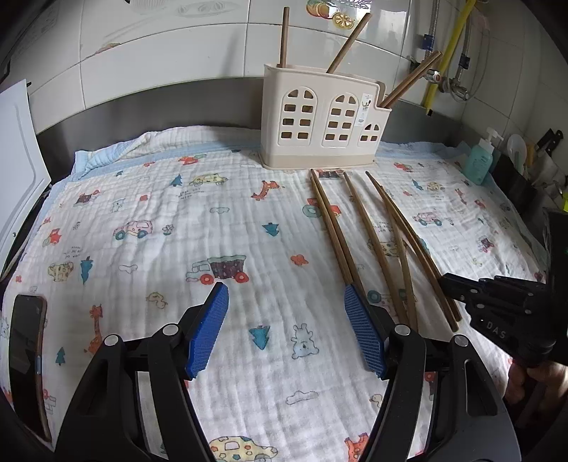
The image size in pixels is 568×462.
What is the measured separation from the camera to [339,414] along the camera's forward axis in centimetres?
10.6

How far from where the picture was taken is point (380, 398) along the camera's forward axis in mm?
113

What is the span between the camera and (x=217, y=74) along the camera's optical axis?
301 mm

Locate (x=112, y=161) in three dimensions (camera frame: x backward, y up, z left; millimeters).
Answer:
(-287, 123, 315)

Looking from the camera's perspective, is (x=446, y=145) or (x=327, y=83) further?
(x=446, y=145)

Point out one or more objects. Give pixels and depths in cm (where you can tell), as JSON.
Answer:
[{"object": "chopsticks", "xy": [376, 242], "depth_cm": 21.4}, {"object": "dark phone", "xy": [27, 359]}, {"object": "holder", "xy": [320, 121], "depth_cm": 25.7}]

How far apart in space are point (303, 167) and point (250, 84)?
181 millimetres

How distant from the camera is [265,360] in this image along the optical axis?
0.434ft

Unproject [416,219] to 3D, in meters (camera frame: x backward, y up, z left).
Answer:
(-0.259, 0.013, -0.176)

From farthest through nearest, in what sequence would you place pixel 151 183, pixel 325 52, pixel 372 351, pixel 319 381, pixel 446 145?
pixel 446 145
pixel 325 52
pixel 151 183
pixel 319 381
pixel 372 351

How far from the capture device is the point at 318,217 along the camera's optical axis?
0.783 ft

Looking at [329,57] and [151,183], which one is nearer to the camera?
[151,183]

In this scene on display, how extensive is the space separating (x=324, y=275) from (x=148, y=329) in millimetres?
155

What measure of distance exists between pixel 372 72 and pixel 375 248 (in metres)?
0.390

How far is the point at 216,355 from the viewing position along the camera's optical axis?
130 millimetres

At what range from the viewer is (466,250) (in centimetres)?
22.8

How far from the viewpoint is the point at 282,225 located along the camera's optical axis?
224 millimetres

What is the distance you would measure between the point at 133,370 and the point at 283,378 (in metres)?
0.100
